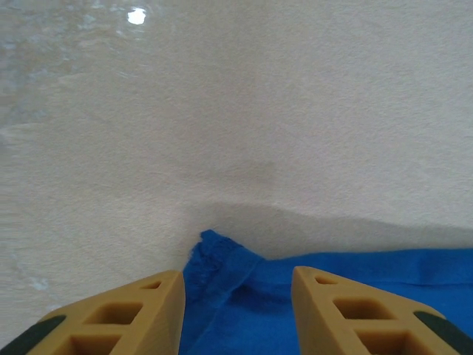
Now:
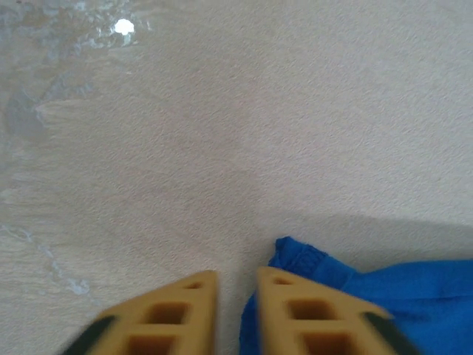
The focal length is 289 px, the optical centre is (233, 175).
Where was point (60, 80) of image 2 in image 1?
[19, 107]
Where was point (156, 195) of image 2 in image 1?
[101, 205]
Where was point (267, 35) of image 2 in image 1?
[199, 58]
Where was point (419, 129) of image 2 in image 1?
[342, 140]
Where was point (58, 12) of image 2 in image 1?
[14, 45]
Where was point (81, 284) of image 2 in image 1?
[41, 281]
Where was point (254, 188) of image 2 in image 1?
[186, 198]
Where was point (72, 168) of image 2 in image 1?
[30, 183]
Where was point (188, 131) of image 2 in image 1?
[128, 148]
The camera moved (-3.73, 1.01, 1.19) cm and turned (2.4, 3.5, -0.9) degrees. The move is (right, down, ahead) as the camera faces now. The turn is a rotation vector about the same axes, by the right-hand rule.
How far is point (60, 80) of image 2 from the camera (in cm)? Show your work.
In image 1: (19, 107)
Lens distortion: small
Without the rotation = (19, 107) rotated by (-2.4, -3.5, 0.9) degrees = (-6, 113)
Shift in x = -6 − 60 = -66 px
Pixels from centre = -6 − 233 = -239 px
Depth = (focal length × move right − pixels from centre × move ahead) / shift = (289 × (-3.73) − (-239) × 1.19) / (-66) = (-1077.97 − (-284.41)) / (-66) = -793.56 / (-66) = 12.0 cm
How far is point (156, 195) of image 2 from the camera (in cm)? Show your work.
In image 1: (101, 205)
Lens distortion: small
Without the rotation = (101, 205) rotated by (-2.4, -3.5, 0.9) degrees = (78, 216)
Shift in x = 78 − 156 = -78 px
Pixels from centre = 78 − 233 = -155 px
Depth = (focal length × move right − pixels from centre × move ahead) / shift = (289 × (-3.73) − (-155) × 1.19) / (-78) = (-1077.97 − (-184.45)) / (-78) = -893.52 / (-78) = 11.5 cm
